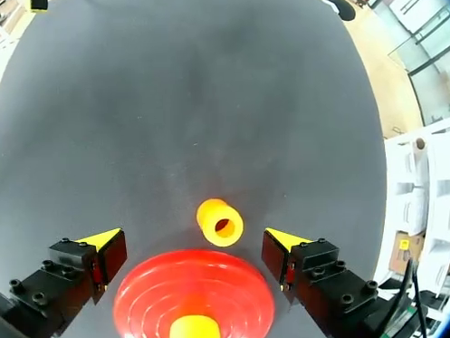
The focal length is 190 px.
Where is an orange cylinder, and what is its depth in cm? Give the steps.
Pixel: (221, 223)
Endpoints: (205, 236), (233, 208)
Size in pixels = √((233 − 205)² + (236 − 208)²) = 40 px
Physical size ≈ 2.6 cm
Distance = focal length × physical size / size in pixels = 190 × 2.6 / 40 = 12.3 cm
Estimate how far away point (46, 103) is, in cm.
17.8
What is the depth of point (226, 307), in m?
0.138
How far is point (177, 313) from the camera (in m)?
0.134
